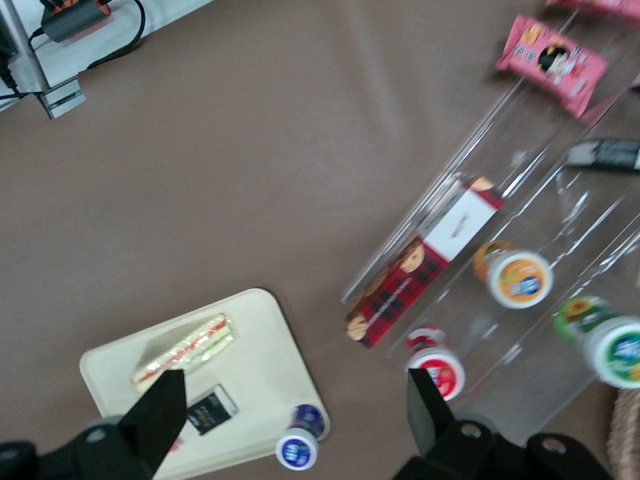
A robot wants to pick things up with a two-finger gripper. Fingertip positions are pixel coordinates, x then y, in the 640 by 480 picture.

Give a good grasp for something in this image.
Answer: [[199, 388], [225, 424]]

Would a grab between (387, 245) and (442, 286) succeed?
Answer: Yes

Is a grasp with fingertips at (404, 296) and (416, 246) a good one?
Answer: No

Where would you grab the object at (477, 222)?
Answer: [[397, 245], [439, 278]]

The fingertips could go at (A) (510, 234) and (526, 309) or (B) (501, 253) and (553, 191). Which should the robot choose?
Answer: A

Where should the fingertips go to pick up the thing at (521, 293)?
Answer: [[487, 303], [536, 243]]

